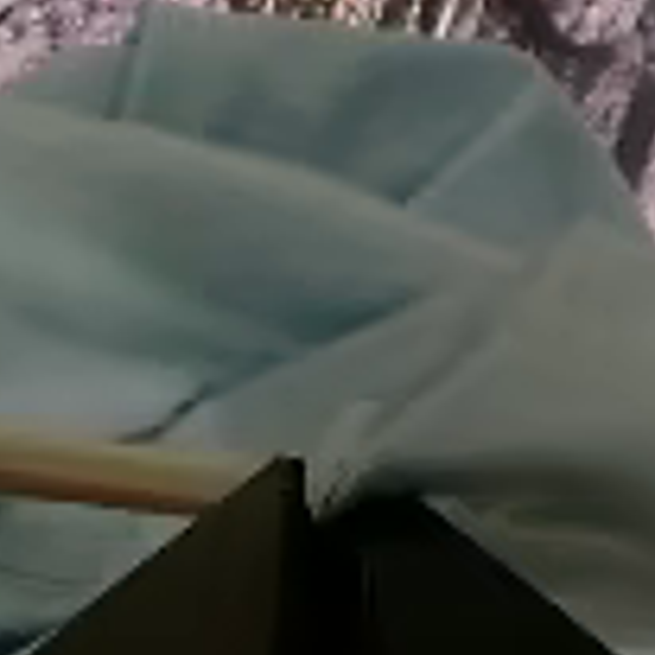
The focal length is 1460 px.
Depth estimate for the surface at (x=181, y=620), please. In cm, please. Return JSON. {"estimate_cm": 11.8}
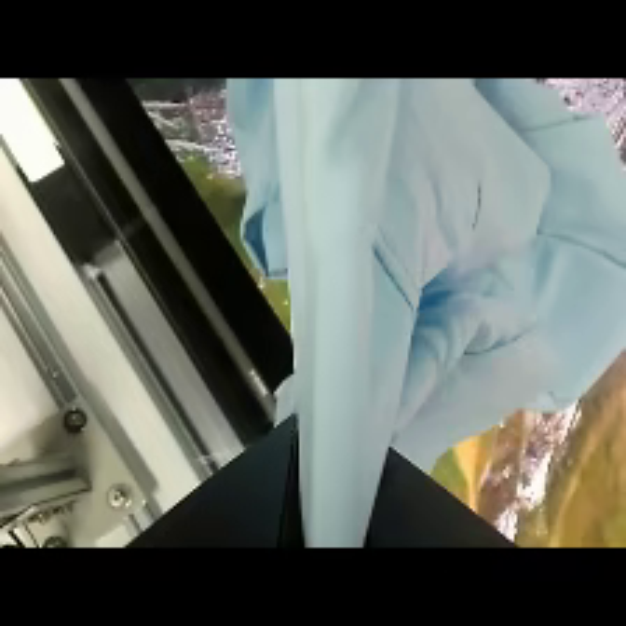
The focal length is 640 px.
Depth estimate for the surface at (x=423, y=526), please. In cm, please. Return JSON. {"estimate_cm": 10.7}
